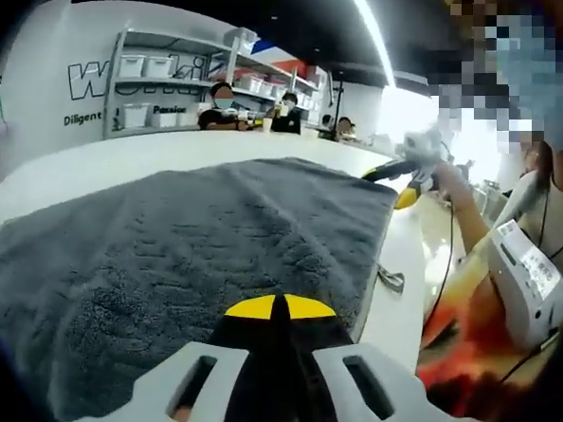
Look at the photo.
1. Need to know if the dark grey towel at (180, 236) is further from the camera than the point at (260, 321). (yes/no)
yes
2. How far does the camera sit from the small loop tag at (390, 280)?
6.2 in
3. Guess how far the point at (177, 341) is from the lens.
3.1 in
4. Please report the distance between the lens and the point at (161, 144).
23.0 in
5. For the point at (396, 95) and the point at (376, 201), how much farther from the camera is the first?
159.0 in
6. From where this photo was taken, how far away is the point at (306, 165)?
19.1 in
